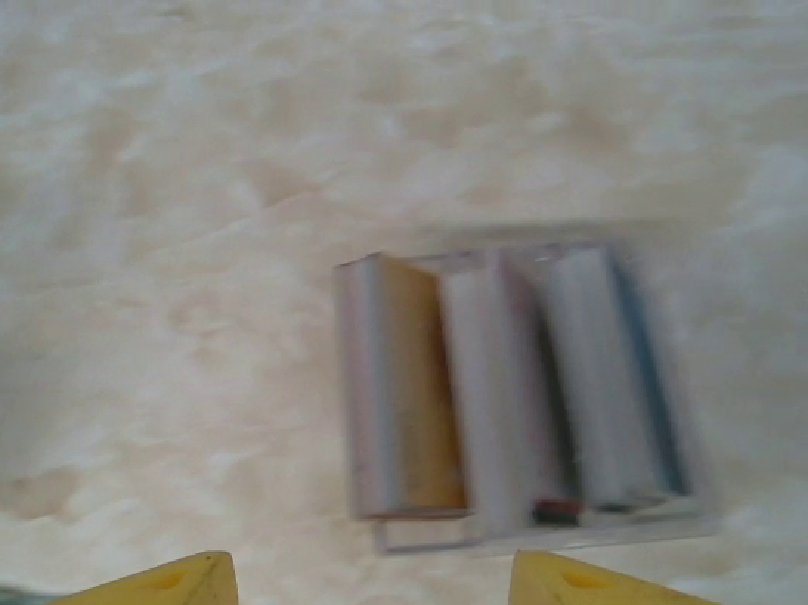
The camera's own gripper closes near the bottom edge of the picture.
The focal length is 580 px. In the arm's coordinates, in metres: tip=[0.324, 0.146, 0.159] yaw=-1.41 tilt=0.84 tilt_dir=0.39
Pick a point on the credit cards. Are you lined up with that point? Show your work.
Credit cards: at (417, 381)
Spot straight below the gripper: (466, 578)
Offset right in the image ≈ -0.006 m
Offset up in the image ≈ 0.060 m
Image right, in the arm's axes = (cos(yaw), sin(yaw)) = (cos(-1.41), sin(-1.41)) = (0.160, -0.987)
Image up, in the arm's axes = (-sin(yaw), cos(yaw)) = (0.987, 0.160)
Move = offset right · image right + offset up · image up = -0.006 · (0.160, -0.987) + 0.060 · (0.987, 0.160) = (0.058, 0.016) m
Target = tip + move = (0.324, 0.146) + (0.058, 0.016) = (0.382, 0.162) m
Length of the move = √(0.058² + 0.016²) = 0.060 m
Lined up (within 0.02 m)? 0.060 ≥ 0.02, so no
